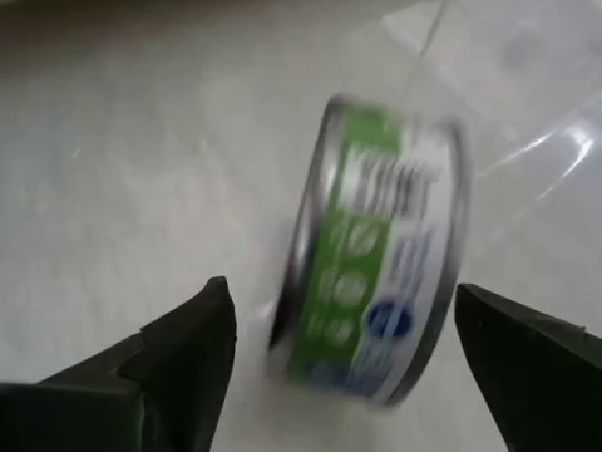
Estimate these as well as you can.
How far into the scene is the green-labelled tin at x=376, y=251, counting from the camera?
Roughly 89 millimetres.
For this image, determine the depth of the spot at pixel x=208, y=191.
Roughly 187 millimetres.
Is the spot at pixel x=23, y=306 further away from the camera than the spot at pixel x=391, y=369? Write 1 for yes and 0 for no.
1
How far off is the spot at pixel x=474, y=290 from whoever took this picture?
Roughly 95 millimetres.
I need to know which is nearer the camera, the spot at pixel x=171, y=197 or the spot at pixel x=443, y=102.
The spot at pixel x=171, y=197.
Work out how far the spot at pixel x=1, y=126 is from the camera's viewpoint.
Roughly 190 millimetres.
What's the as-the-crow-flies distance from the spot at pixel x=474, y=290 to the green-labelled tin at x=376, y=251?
Roughly 27 millimetres.
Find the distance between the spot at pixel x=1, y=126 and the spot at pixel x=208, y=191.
Roughly 101 millimetres.
